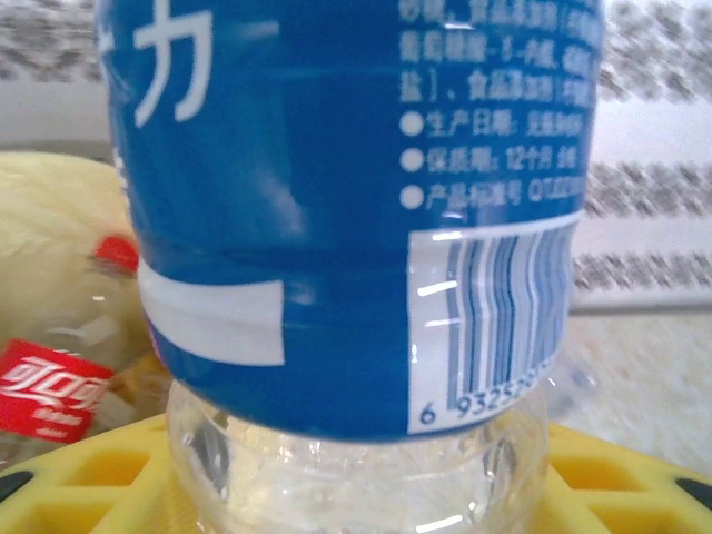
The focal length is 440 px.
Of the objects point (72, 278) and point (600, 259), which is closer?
point (72, 278)

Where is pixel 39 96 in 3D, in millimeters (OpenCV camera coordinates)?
(-218, -123, 306)

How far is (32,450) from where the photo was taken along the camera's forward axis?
237 millimetres

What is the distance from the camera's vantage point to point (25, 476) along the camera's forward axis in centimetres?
6.3

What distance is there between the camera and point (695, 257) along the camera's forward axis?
21.06 inches

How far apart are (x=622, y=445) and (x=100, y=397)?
520 mm

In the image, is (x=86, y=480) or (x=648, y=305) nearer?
(x=86, y=480)

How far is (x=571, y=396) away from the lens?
51.5 cm

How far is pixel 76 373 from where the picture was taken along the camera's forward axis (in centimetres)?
25.2

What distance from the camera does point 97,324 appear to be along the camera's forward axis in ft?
1.193

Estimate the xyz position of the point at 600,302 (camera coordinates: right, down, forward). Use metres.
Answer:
(0.346, 0.043, 0.597)

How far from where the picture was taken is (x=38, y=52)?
0.283 meters

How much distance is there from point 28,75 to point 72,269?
13.6 centimetres

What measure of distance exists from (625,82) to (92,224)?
0.410m

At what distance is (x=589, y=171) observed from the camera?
0.411 m

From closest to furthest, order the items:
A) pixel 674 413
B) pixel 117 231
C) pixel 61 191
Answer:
pixel 61 191 < pixel 117 231 < pixel 674 413

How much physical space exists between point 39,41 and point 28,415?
231mm

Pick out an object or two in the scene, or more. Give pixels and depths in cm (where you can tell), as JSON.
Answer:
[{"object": "red-labelled bottle", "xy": [45, 388], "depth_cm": 24.0}, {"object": "blue label", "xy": [356, 223]}]
